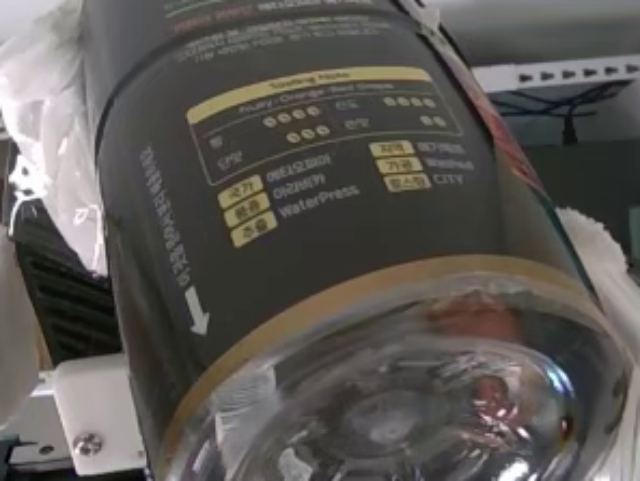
**Question:** What's the distance from my viewpoint to the spot at pixel 572,177? A rough figure will do. Say it as you would aloud.
**Answer:** one hundred twenty-six centimetres

**Question:** How far away does the spot at pixel 630,221 sit from the point where this was shot? A rough figure will do. Say it as you would aloud.
**Answer:** one hundred twenty-four centimetres

**Question:** What's the distance between the spot at pixel 617,22 and the spot at pixel 604,22? A rough figure will do. Say it as you would aloud.
**Answer:** two centimetres

**Question:** depth from camera for the spot at pixel 604,22
A rough figure will do. Say it as you would aloud.
**Answer:** one hundred twenty-eight centimetres

**Question:** Depth of the spot at pixel 595,173 from the viewer? A rough figure will do. Say it as you would aloud.
**Answer:** one hundred twenty-six centimetres

